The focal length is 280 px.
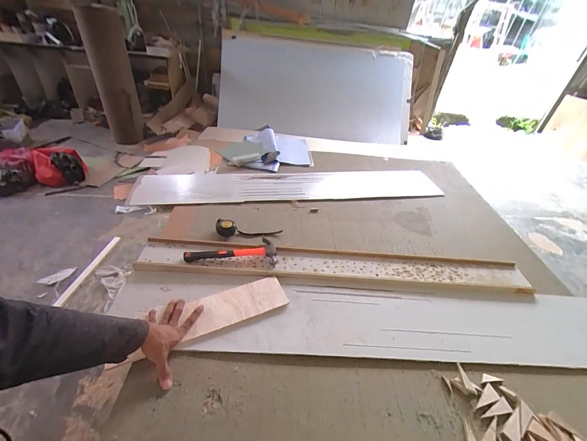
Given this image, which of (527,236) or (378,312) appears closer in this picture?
(378,312)

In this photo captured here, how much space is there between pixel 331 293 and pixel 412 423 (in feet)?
1.067

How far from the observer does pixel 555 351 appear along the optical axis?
2.282 feet

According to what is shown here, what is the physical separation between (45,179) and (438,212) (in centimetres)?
271.9

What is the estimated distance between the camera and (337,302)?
0.764 meters

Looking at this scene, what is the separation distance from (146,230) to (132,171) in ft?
2.647

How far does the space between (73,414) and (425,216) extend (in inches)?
62.88

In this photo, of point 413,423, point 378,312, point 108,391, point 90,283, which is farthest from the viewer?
point 90,283

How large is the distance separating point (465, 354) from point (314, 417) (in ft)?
1.289

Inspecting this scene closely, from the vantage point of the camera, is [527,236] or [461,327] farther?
[527,236]

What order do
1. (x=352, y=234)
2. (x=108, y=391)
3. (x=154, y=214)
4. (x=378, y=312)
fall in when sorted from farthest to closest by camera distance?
(x=154, y=214), (x=108, y=391), (x=352, y=234), (x=378, y=312)

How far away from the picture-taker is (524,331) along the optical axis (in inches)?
28.68

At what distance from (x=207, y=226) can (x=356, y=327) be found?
56.7 cm

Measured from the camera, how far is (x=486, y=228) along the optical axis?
44.05 inches

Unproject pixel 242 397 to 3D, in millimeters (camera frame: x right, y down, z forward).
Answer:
(-102, 355, 570)

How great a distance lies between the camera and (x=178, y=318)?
2.149 feet

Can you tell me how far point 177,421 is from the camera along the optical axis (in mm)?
532

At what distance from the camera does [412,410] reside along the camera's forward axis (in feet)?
1.918

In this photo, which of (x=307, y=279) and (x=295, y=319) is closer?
(x=295, y=319)

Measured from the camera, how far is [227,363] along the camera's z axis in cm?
62.2

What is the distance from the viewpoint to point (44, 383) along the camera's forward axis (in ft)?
4.032

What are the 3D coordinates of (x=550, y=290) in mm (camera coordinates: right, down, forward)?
(809, 219, 892)

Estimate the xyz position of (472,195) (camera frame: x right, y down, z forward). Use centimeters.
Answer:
(79.2, -11.2, 125.4)
